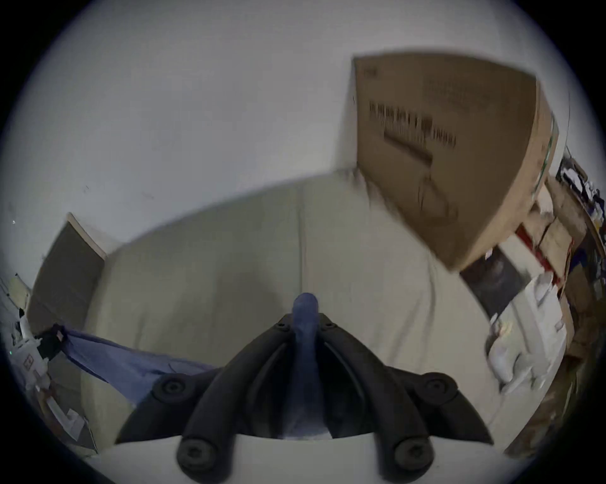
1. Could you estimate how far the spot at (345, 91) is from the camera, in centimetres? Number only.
49.3
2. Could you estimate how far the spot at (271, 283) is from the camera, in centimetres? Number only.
39.1
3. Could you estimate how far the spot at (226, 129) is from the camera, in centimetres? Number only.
50.5
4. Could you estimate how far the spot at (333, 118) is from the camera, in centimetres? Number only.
56.8
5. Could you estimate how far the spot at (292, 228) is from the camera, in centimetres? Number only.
49.5
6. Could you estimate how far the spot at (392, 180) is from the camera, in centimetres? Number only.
51.4
